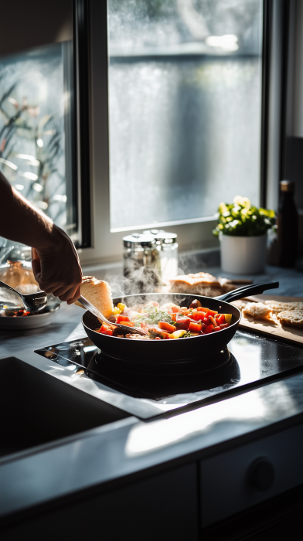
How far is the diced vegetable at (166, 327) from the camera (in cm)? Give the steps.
Endpoints: (157, 323), (175, 330)
Physical size: about 4.1 cm
Size in the image = sqrt((175 - 157)^2 + (330 - 323)^2) = 19 px
Focal length: about 570 px
Distance = focal length * physical size / size in the image = 570 * 4.1 / 19 = 123.0 cm
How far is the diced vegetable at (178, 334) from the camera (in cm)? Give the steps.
Endpoints: (168, 336), (186, 332)
Physical size: about 3.8 cm
Size in the image = sqrt((186 - 168)^2 + (336 - 332)^2) = 18 px
Distance = focal length * physical size / size in the image = 570 * 3.8 / 18 = 120.3 cm
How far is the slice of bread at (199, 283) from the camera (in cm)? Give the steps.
Endpoints: (169, 280), (221, 286)
Physical size: about 15.9 cm
Size in the image = sqrt((221 - 169)^2 + (286 - 280)^2) = 52 px
Distance = focal length * physical size / size in the image = 570 * 15.9 / 52 = 174.3 cm
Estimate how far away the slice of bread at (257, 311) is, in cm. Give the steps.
Endpoints: (247, 303), (271, 313)
Physical size: about 6.8 cm
Size in the image = sqrt((271 - 247)^2 + (313 - 303)^2) = 26 px
Distance = focal length * physical size / size in the image = 570 * 6.8 / 26 = 149.1 cm
